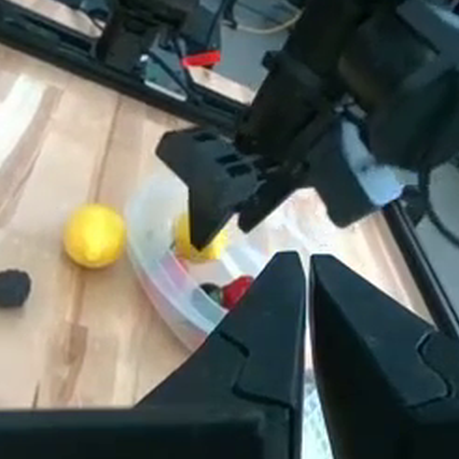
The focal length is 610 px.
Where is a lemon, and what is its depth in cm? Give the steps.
Position in the image: (92, 234)
Edges: (95, 204), (95, 267)
Span in the image = 267 - 204 = 63 px
Real span: about 4.4 cm
Distance from the camera = focal length * real span / span in the image = 610 * 4.4 / 63 = 42.6 cm
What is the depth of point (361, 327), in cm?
7.7
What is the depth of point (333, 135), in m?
0.34
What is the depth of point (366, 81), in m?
0.31
